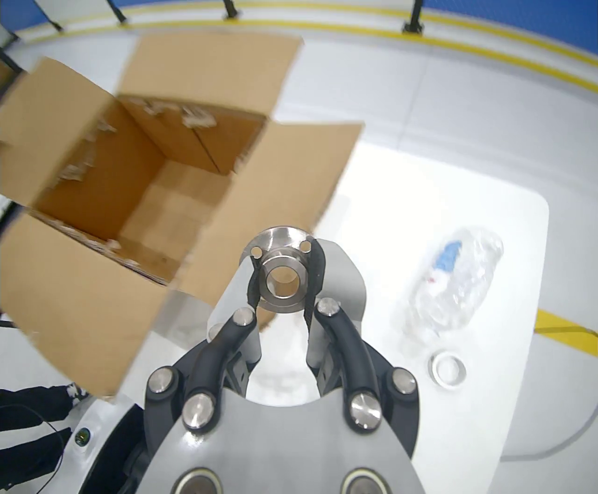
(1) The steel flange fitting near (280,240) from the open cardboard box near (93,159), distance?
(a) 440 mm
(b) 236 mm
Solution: (a) 440 mm
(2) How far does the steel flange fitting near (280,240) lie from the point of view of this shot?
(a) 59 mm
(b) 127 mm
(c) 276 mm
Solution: (b) 127 mm
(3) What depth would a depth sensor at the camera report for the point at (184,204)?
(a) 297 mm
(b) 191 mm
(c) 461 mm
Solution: (c) 461 mm
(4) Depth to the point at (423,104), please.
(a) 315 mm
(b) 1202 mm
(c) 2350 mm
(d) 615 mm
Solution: (b) 1202 mm
